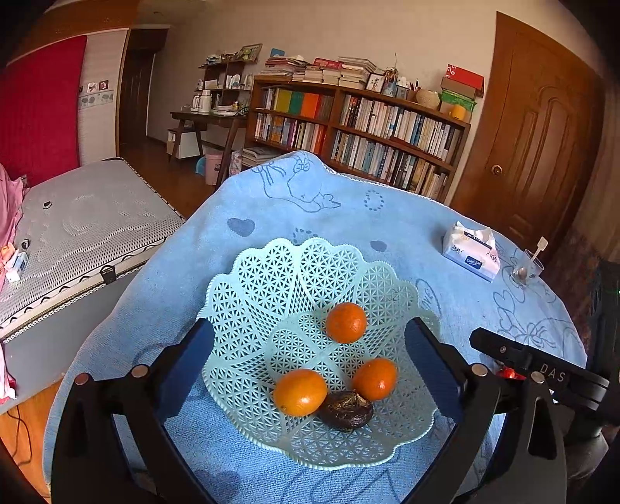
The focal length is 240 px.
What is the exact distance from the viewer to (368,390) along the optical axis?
16.9cm

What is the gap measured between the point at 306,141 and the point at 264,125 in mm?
470

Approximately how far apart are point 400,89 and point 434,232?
1138 millimetres

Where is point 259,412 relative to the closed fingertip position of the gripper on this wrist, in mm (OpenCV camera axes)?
(-34, 78, 9)

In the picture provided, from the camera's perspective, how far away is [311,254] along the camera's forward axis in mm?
259

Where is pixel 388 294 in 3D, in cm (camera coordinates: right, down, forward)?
(9.1, 4.6, 25.3)

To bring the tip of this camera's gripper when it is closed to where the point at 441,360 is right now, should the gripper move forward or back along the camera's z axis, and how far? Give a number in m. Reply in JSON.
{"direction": "back", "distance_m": 0.058}

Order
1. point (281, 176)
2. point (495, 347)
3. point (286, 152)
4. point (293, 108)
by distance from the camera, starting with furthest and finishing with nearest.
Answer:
point (286, 152), point (293, 108), point (281, 176), point (495, 347)

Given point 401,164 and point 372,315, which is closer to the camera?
point 372,315

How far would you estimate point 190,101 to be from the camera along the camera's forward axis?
258.7cm

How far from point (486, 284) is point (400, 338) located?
0.288 metres

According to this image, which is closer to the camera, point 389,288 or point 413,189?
point 389,288

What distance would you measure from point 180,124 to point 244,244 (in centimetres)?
296.4

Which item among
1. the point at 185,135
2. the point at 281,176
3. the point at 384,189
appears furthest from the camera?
the point at 185,135

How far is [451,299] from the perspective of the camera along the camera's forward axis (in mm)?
319

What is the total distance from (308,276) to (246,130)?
1.991 m

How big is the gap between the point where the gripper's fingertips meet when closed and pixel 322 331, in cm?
11.4

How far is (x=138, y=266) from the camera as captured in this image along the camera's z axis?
2.550 feet

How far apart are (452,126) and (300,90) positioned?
113.1cm

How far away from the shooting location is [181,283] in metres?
0.196

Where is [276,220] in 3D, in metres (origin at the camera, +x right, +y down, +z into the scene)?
(-0.043, -0.046, 0.322)

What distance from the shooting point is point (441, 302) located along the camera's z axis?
30.9cm

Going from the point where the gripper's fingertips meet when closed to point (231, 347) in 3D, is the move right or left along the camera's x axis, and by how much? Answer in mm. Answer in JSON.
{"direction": "left", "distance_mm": 61}

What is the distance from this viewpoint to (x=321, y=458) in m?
0.108

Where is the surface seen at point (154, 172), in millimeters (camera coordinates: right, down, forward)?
(-1876, -1001, 2370)

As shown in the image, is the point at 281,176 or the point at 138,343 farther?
the point at 281,176

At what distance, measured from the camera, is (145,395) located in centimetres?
5.2
